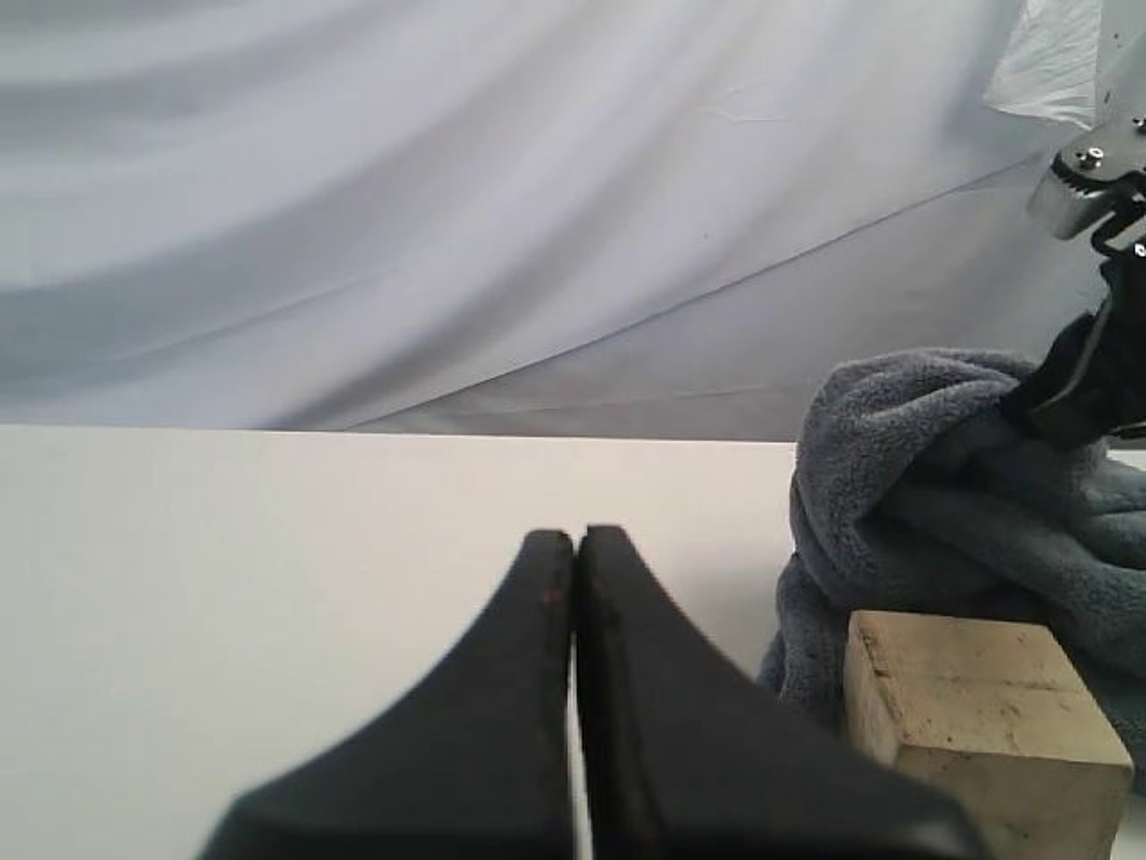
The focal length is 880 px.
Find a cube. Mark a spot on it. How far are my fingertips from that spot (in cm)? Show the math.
Where the fingertips would meet: pixel (581, 625), depth ≈ 12.0 cm
Cube: pixel (978, 719), depth ≈ 20.0 cm
Forward = object depth - fingertip depth = 20.0 - 12.0 = 8.0 cm
Right of the fingertips ≈ 9.0 cm
Down from the fingertips ≈ 4.2 cm
Straight-line distance = √(forward² + right² + down²) = √(8.0² + 9.0² + 4.2²) = 12.8 cm
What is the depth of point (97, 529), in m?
0.404
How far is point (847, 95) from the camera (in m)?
0.692
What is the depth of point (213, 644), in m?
0.338
